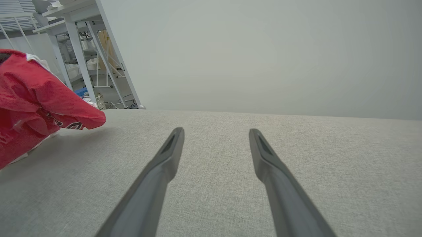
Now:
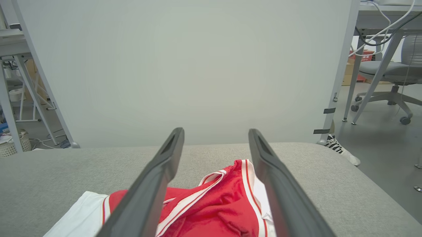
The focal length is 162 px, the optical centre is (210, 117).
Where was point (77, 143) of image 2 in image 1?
[143, 106]
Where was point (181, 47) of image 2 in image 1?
out of view
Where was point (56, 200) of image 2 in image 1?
[128, 164]
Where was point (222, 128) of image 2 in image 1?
[309, 97]
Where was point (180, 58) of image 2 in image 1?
out of view
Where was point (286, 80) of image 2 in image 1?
out of view
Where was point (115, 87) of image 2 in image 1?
[181, 44]
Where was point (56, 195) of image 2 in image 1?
[129, 158]
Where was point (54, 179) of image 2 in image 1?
[126, 139]
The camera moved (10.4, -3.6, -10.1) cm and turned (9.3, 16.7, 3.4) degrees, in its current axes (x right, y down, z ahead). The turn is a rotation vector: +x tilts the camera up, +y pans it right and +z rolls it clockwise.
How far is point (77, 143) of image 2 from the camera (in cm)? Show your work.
Match in image 1: (143, 106)
Lens distortion: small
Without the rotation = (143, 106) rotated by (-9.3, -16.7, -3.4) degrees = (78, 139)
Disparity in y = 139 - 143 = -4 px, too small to triangulate
Depth by eye ≈ 79.6 cm
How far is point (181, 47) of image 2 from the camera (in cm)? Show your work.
Match in image 1: out of view, so can't triangulate
Depth by eye ≈ 58.1 cm
